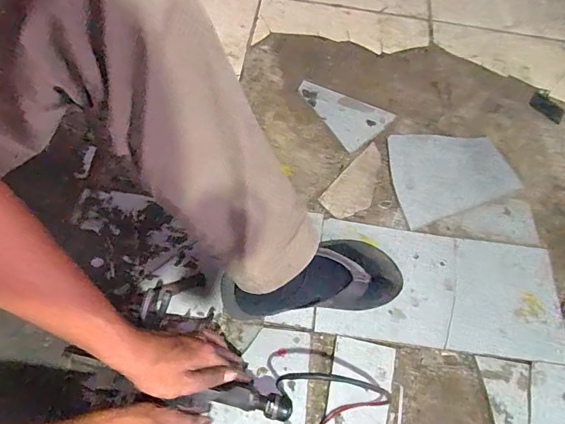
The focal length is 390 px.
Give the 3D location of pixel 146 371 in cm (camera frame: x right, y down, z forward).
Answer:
(-13.9, 16.3, 39.6)

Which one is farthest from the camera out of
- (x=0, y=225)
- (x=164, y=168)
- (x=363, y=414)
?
(x=363, y=414)

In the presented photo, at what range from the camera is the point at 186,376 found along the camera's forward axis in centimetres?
40.5

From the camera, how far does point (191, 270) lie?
610 mm

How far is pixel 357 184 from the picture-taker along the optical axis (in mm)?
694

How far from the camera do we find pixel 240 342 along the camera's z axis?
0.576 metres

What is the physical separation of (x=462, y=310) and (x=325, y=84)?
1.614 feet

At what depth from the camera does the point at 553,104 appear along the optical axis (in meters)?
0.753

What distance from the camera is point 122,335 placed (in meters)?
0.379

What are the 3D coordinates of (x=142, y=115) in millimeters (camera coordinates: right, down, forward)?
(-107, -74, 296)

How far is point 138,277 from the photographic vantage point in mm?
600

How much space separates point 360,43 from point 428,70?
154mm

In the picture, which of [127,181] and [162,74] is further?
[127,181]

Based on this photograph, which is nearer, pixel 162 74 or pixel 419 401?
pixel 162 74

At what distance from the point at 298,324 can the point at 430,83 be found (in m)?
0.559

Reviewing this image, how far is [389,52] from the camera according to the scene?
0.824 meters

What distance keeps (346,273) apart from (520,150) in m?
0.441

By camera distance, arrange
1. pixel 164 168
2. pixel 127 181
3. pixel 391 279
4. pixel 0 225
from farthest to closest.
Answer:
1. pixel 127 181
2. pixel 391 279
3. pixel 164 168
4. pixel 0 225

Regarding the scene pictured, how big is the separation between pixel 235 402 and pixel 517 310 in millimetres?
449

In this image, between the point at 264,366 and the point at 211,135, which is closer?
the point at 211,135

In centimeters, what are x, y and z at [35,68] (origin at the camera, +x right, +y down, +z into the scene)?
(-15.5, -9.0, 24.3)

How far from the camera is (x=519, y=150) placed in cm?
72.1

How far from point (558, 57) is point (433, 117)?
302 mm
